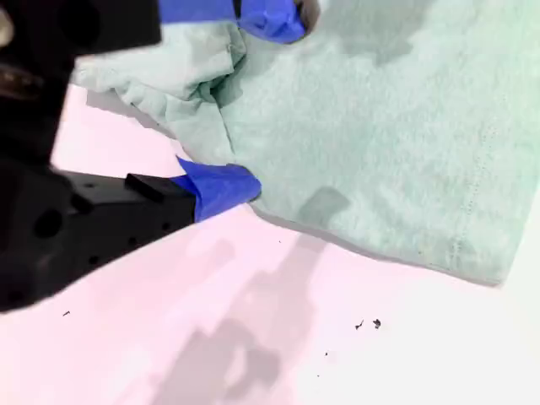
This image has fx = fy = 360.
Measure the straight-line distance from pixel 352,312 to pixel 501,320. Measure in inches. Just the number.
1.9

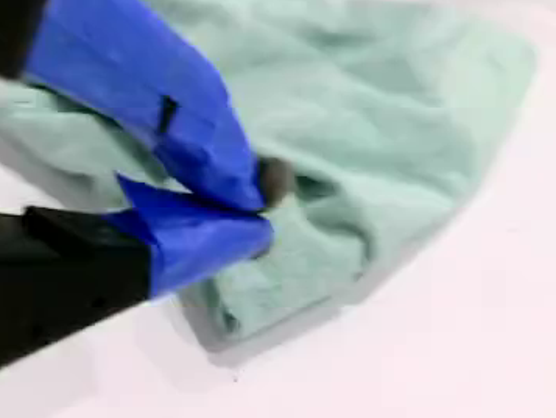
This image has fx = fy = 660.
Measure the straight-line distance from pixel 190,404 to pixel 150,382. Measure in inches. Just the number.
0.5

